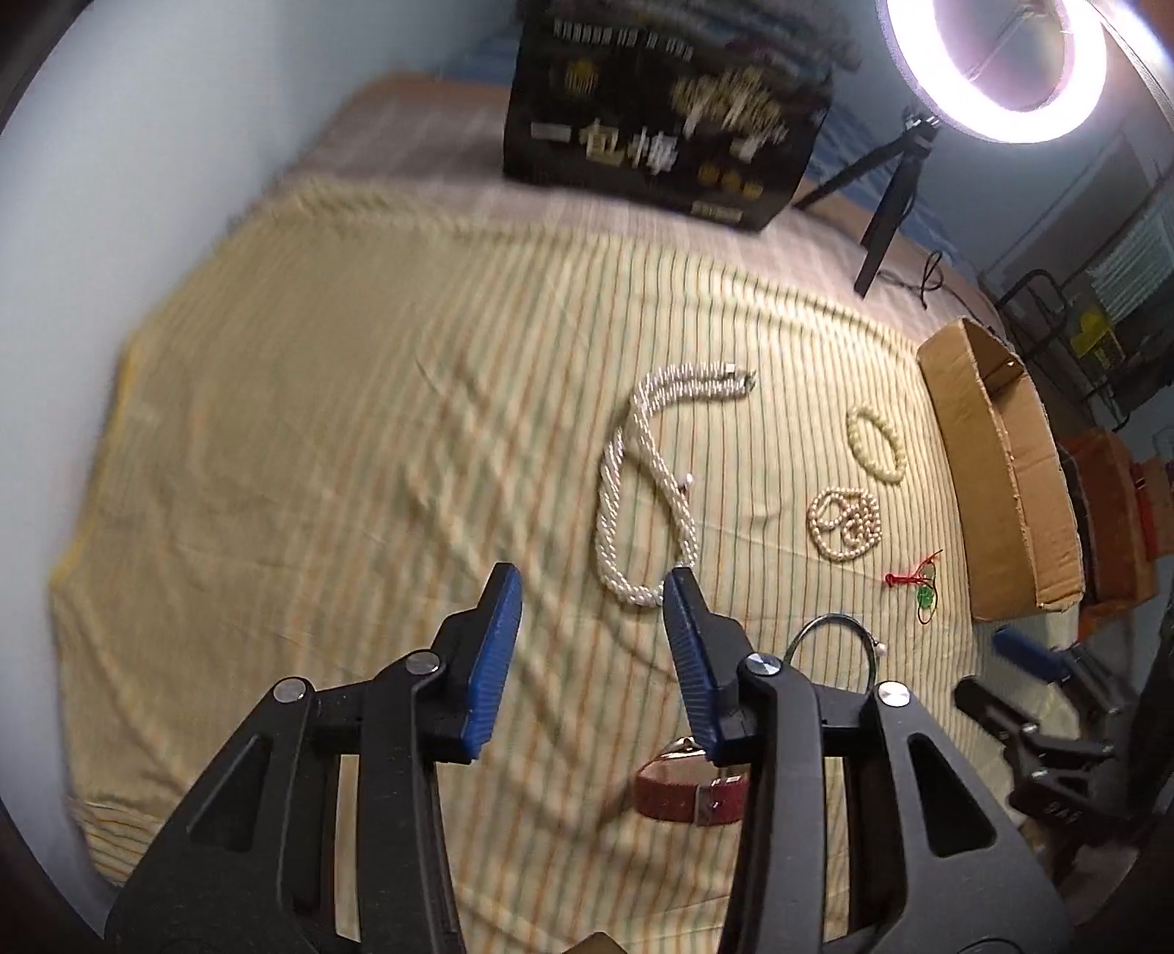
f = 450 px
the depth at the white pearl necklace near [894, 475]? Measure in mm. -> About 263 millimetres.
